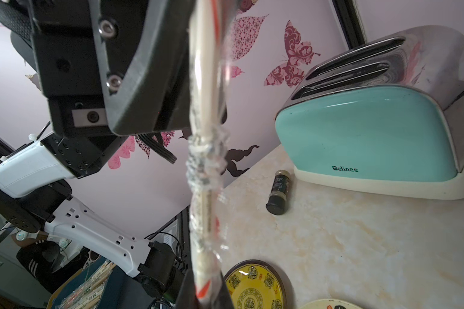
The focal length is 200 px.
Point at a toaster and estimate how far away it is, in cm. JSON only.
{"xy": [383, 123], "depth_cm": 27.9}
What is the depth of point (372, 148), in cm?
31.2
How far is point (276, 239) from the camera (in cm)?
44.2
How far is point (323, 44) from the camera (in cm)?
62.8
